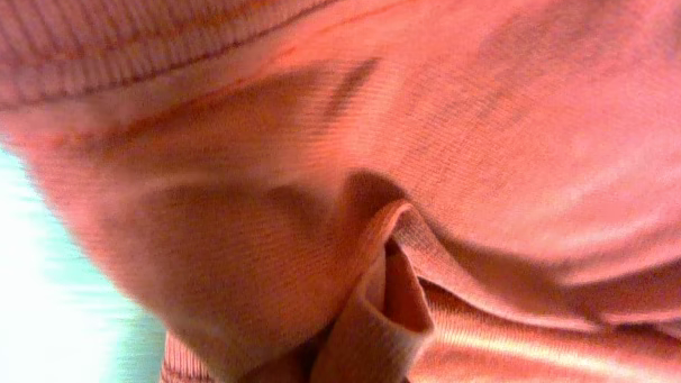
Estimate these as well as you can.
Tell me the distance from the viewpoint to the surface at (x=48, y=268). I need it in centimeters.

It's roughly 8.4 cm from the lens.

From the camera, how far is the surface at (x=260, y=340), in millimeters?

Close to 83 mm.

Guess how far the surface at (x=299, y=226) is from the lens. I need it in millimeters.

The surface at (x=299, y=226) sits about 88 mm away.

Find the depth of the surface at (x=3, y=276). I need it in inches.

I'd say 3.2 in.

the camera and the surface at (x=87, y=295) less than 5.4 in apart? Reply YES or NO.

YES

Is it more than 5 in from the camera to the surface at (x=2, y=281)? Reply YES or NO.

NO

